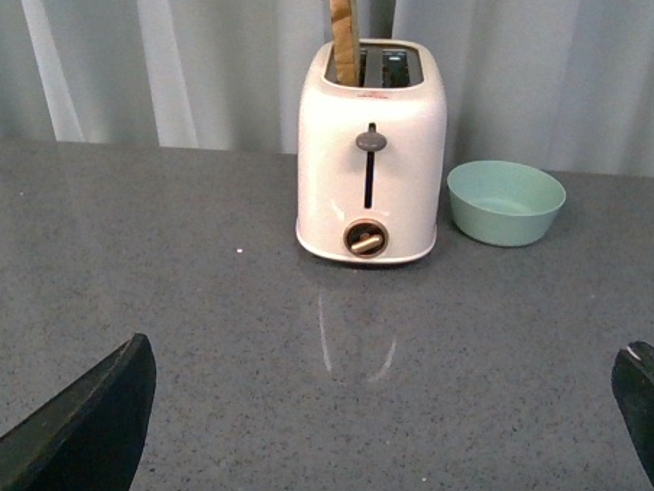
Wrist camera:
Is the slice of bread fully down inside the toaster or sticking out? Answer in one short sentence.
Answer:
The bread is sticking up out of the toaster.
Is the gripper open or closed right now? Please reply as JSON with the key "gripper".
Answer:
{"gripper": "open"}
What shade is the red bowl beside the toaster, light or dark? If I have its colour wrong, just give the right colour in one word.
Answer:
Green
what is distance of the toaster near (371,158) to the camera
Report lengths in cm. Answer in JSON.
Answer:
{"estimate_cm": 46.8}
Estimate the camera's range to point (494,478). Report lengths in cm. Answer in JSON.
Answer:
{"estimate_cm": 35.7}
